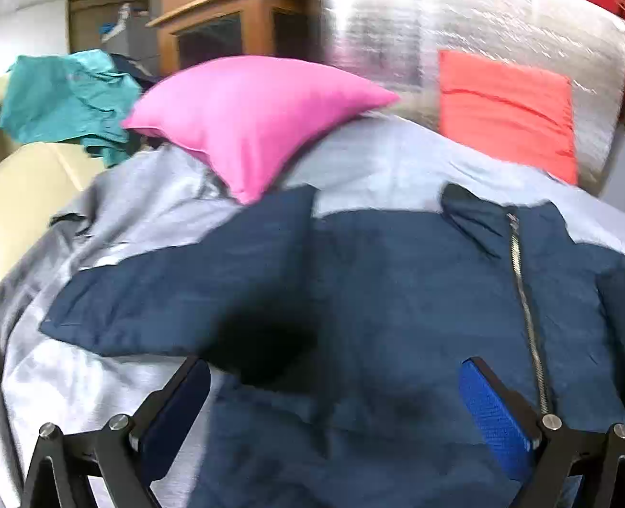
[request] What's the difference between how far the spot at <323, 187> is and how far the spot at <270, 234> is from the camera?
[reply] The gap is 21.9 cm.
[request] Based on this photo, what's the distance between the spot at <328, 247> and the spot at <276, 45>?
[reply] Best guess: 69.1 cm.
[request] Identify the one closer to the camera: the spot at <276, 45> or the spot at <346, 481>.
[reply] The spot at <346, 481> is nearer the lens.
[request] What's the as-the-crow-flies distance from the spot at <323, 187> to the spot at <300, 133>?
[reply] Approximately 8.8 cm.
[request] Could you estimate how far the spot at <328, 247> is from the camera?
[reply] About 27.3 cm from the camera.
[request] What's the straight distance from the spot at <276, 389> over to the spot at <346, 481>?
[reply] My estimate is 7.5 cm.
